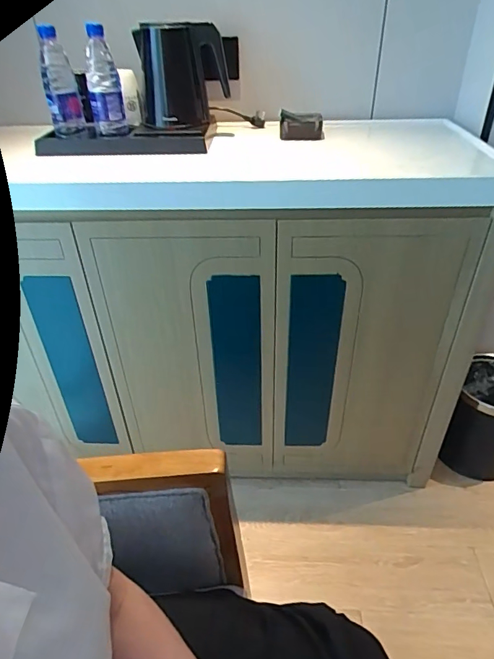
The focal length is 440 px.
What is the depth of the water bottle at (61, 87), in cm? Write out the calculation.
Edge pixels: (45, 24), (71, 134)
Physical size ~ 21.9 cm
Size in pixels = sqrt((71 - 45)**2 + (134 - 24)**2) = 113 px
Depth = focal length * physical size / size in pixels = 440 * 21.9 / 113 = 85.3 cm
